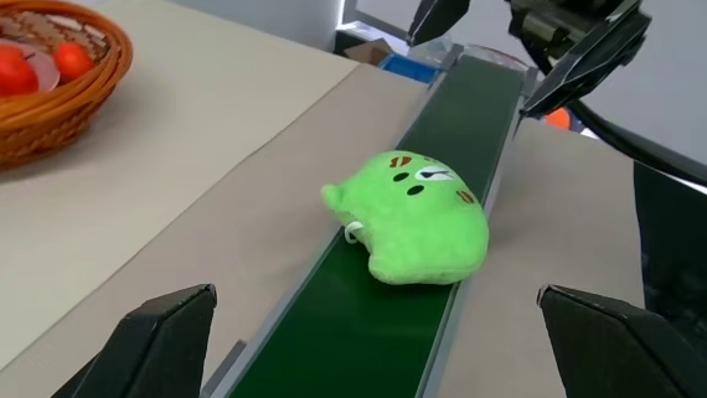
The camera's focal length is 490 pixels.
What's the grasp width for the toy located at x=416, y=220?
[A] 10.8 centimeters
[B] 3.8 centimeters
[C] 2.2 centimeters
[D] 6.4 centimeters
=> [D]
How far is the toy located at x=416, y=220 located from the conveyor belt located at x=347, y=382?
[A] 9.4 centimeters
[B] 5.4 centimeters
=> [A]
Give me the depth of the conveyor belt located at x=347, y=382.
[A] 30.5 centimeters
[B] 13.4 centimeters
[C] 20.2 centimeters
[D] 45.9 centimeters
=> [C]
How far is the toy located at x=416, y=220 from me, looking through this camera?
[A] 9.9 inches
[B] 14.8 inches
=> [A]
